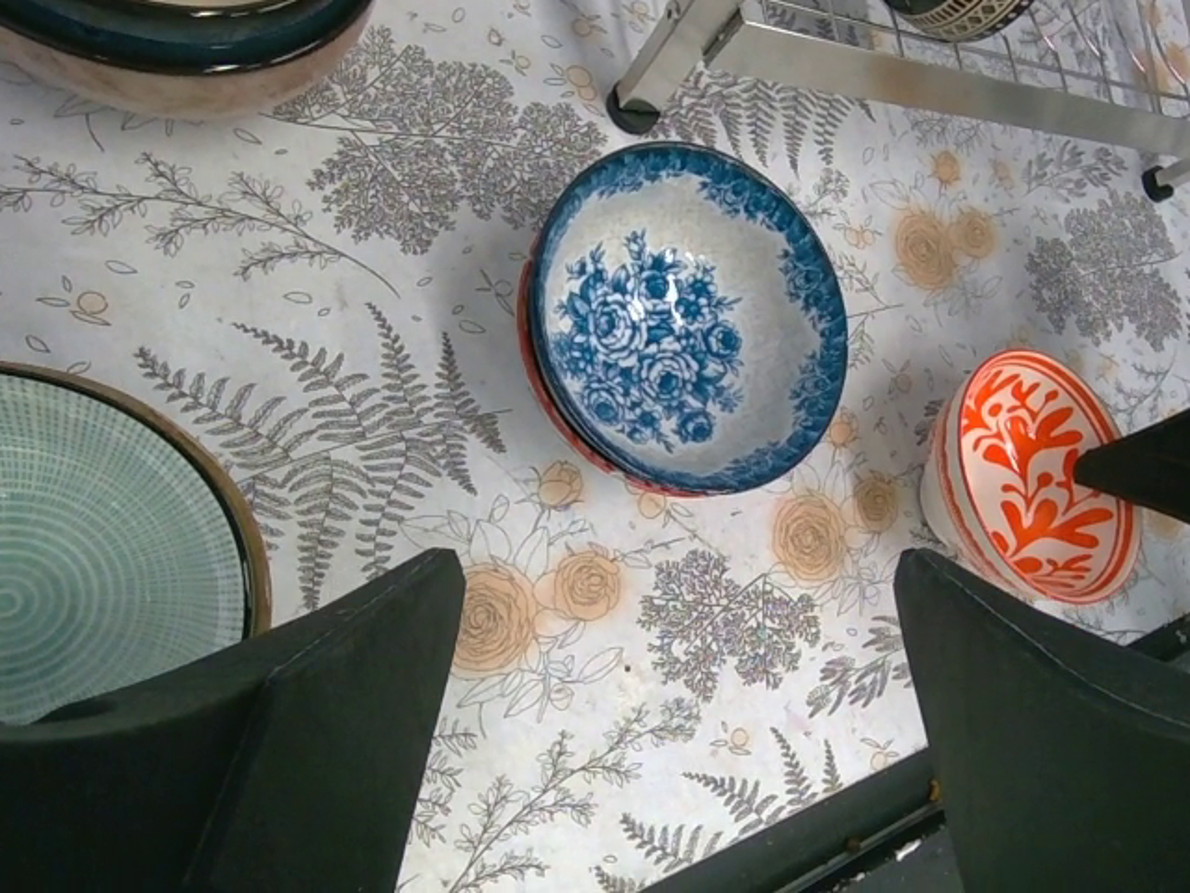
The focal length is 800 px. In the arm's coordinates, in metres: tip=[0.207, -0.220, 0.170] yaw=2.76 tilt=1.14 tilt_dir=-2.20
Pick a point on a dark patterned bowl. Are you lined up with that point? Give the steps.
Dark patterned bowl: at (162, 56)
Spot straight below the gripper: (479, 585)
Offset right in the picture ≈ -0.107 m
Offset up in the picture ≈ 0.129 m
Picture right, in the arm's axes = (cos(yaw), sin(yaw)) = (cos(2.76), sin(2.76)) = (-0.928, 0.372)
Picture up, in the arm's axes = (-sin(yaw), cos(yaw)) = (-0.372, -0.928)
Move = offset right × picture right + offset up × picture up = -0.107 × (-0.928, 0.372) + 0.129 × (-0.372, -0.928) = (0.051, -0.160) m
Goal = tip + move = (0.207, -0.220) + (0.051, -0.160) = (0.258, -0.380) m
Distance to move = √(0.051² + (-0.160)²) = 0.168 m
Lined up (within 0.02 m)? 0.168 ≥ 0.02, so no
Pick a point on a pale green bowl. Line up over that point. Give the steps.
Pale green bowl: at (86, 577)
Spot straight below the gripper: (479, 585)
Offset right in the picture ≈ -0.111 m
Offset up in the picture ≈ -0.003 m
Picture right, in the arm's axes = (cos(yaw), sin(yaw)) = (cos(2.76), sin(2.76)) = (-0.928, 0.372)
Picture up, in the arm's axes = (-sin(yaw), cos(yaw)) = (-0.372, -0.928)
Move = offset right × picture right + offset up × picture up = -0.111 × (-0.928, 0.372) + (-0.003) × (-0.372, -0.928) = (0.104, -0.039) m
Goal = tip + move = (0.207, -0.220) + (0.104, -0.039) = (0.311, -0.259) m
Distance to move = √(0.104² + (-0.039)²) = 0.111 m
Lined up already (within 0.02 m)? 0.111 ≥ 0.02, so no
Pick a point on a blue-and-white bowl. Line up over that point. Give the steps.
Blue-and-white bowl: at (683, 302)
Spot straight below the gripper: (479, 585)
Offset right in the picture ≈ 0.065 m
Offset up in the picture ≈ 0.109 m
Picture right, in the arm's axes = (cos(yaw), sin(yaw)) = (cos(2.76), sin(2.76)) = (-0.928, 0.372)
Picture up, in the arm's axes = (-sin(yaw), cos(yaw)) = (-0.372, -0.928)
Move = offset right × picture right + offset up × picture up = 0.065 × (-0.928, 0.372) + 0.109 × (-0.372, -0.928) = (-0.101, -0.077) m
Goal = tip + move = (0.207, -0.220) + (-0.101, -0.077) = (0.106, -0.297) m
Distance to move = √((-0.101)² + (-0.077)²) = 0.127 m
Lined up already (within 0.02 m)? 0.127 ≥ 0.02, so no
